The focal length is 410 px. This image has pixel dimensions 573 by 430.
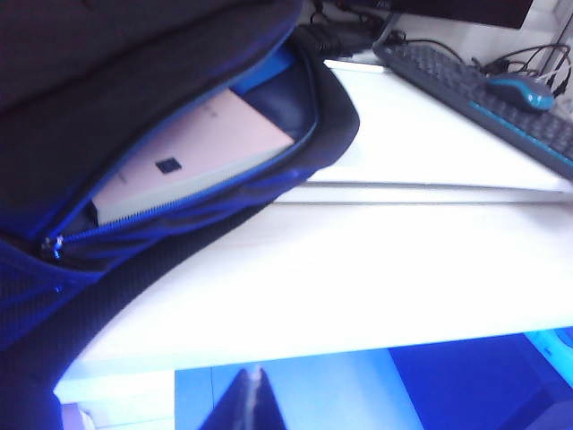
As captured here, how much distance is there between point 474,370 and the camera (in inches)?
33.93

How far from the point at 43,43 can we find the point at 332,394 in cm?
104.3

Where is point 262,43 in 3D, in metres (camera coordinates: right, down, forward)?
(-0.020, -0.108, 0.255)

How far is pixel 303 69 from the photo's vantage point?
389 millimetres

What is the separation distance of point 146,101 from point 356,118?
0.630 ft

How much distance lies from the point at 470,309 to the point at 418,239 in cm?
9.1

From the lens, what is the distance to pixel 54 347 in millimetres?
251

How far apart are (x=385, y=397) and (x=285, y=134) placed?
97.2 centimetres

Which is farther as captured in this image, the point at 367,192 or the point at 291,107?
the point at 367,192

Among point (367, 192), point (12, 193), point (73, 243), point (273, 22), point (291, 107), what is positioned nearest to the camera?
point (12, 193)

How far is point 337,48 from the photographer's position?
0.69 m

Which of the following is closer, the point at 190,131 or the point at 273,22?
the point at 273,22

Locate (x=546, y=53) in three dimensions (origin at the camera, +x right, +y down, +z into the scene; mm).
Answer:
(532, -343, 858)

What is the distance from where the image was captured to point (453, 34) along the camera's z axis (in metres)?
0.82

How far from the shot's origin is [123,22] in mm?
250

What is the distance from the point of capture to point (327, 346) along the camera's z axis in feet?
1.05

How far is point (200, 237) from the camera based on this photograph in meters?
0.32

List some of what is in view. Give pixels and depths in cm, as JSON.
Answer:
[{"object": "open black backpack", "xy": [108, 81], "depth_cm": 22.7}, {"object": "pale pinkish book", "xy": [192, 148], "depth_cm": 31.4}]
